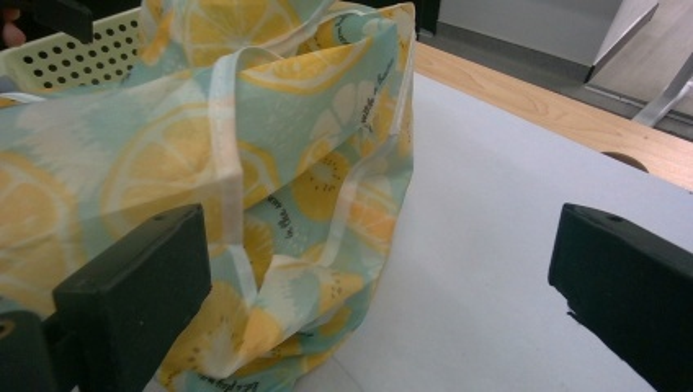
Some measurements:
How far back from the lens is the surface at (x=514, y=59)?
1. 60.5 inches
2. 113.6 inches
1. 60.5 inches
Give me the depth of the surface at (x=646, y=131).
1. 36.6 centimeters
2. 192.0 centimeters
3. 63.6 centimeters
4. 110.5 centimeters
1. 36.6 centimeters
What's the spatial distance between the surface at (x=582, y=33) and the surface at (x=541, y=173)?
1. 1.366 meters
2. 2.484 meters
1. 1.366 meters
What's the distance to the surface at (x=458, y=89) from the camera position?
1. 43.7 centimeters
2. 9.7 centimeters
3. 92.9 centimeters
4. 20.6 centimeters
1. 43.7 centimeters
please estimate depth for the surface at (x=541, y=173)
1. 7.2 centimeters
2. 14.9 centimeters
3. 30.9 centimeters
3. 30.9 centimeters
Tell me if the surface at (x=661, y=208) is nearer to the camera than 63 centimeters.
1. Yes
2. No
1. Yes
